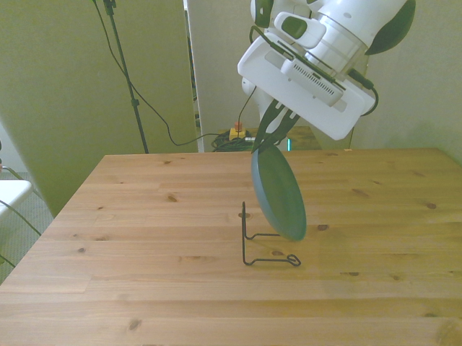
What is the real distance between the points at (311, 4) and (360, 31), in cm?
11.9
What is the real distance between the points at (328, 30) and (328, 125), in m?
0.13
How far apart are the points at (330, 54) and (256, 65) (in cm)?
10.5
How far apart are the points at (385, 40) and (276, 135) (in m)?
0.22
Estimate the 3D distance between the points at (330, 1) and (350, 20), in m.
0.04
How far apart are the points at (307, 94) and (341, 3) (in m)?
0.12
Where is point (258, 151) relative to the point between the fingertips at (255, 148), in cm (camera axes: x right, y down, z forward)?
0.4, 0.5, -1.1
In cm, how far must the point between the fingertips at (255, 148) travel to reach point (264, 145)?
2.3
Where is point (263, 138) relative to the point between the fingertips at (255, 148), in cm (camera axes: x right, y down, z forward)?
1.1, -1.5, -2.2
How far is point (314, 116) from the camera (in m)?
0.43
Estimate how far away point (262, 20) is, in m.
0.77
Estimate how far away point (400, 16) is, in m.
0.42
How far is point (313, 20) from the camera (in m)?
0.38
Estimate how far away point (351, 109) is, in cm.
41.6
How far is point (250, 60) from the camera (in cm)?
41.5
